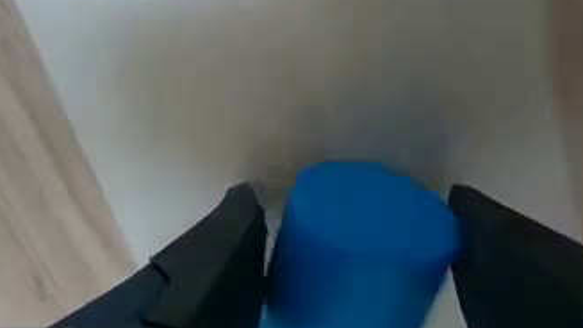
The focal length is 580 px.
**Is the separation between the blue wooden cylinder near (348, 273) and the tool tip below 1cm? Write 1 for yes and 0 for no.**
0

